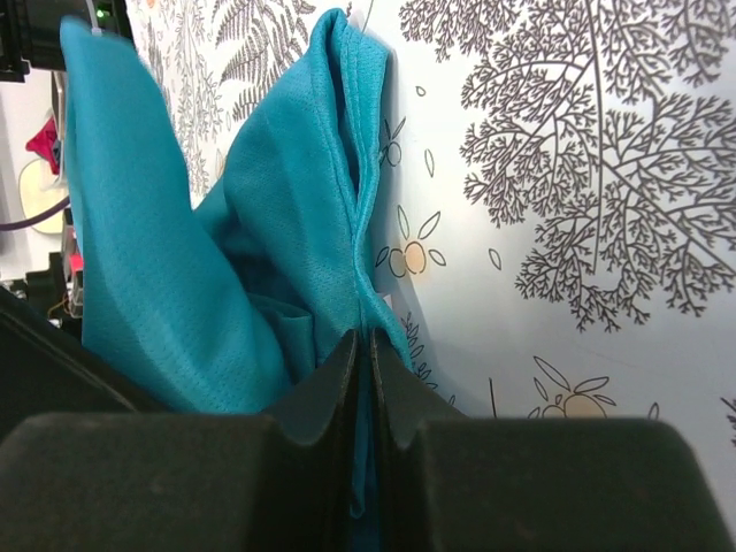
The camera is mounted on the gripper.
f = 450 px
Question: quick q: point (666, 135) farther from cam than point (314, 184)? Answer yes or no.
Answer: No.

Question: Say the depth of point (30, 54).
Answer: 34.1cm.

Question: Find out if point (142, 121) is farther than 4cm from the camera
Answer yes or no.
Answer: Yes.

